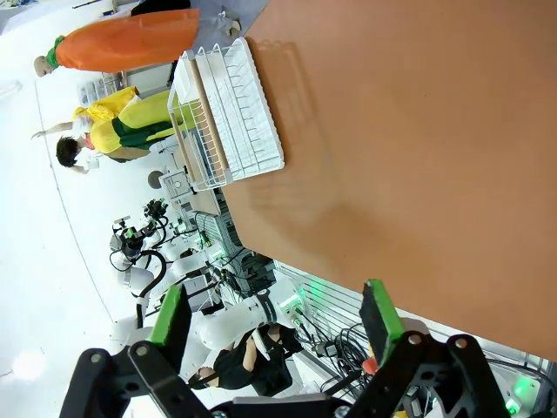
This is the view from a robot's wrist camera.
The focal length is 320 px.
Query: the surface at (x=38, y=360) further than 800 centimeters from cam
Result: No
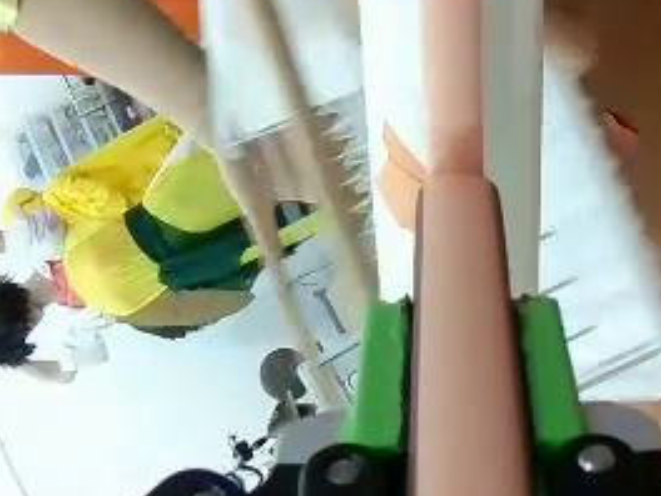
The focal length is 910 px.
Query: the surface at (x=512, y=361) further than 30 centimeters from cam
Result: No
